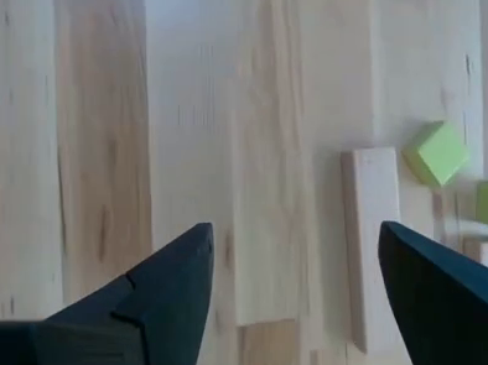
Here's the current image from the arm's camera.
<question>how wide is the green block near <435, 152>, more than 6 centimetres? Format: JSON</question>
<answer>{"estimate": false}</answer>
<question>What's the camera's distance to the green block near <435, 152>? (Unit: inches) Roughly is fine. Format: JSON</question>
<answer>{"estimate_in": 10}</answer>
